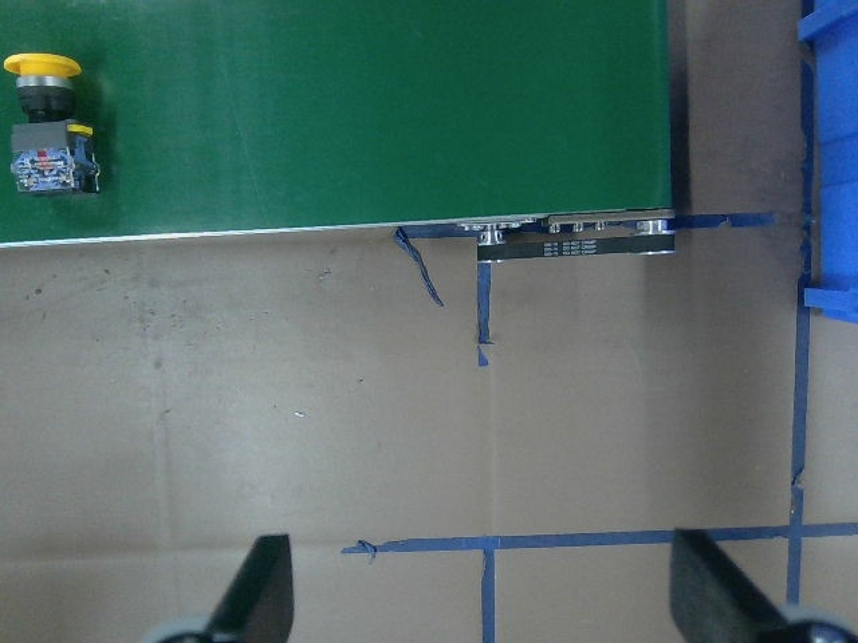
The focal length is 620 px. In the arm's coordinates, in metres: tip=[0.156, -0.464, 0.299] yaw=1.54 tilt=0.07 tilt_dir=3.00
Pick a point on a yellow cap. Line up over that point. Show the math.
Yellow cap: pixel (22, 63)
Spot straight below the gripper: (446, 383)
Error right in the image ~ -0.247 m
Error up in the image ~ 0.206 m
Image right, in the arm's axes = (cos(yaw), sin(yaw)) = (cos(1.54), sin(1.54)) = (0.031, 1.000)
Image up, in the arm's axes = (-sin(yaw), cos(yaw)) = (-1.000, 0.031)
Move = error right * image right + error up * image up = -0.247 * (0.031, 1.000) + 0.206 * (-1.000, 0.031) = (-0.214, -0.241) m
New position = tip + move = (0.156, -0.464) + (-0.214, -0.241) = (-0.058, -0.705) m
Length of the move = sqrt((-0.214)**2 + (-0.241)**2) = 0.322 m
Lined up to begin with (within 0.02 m)? 0.322 >= 0.02, so no
